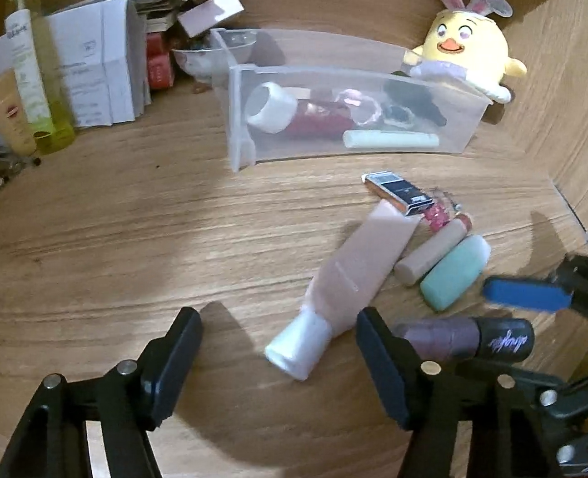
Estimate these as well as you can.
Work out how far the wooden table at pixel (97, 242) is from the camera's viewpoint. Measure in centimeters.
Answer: 14.0
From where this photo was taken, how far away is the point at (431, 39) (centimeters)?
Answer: 32.3
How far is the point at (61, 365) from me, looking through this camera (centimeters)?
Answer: 9.2
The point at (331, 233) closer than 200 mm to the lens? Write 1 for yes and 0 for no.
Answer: 1
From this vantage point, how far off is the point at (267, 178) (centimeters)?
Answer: 19.1
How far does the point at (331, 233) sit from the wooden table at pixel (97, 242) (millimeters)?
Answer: 145
